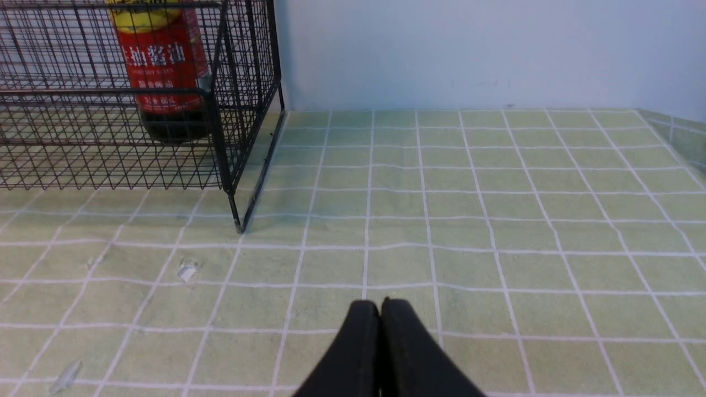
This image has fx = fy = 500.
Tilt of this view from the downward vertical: 55°
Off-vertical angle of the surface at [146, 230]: 90°
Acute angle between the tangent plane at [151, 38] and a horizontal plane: 89°
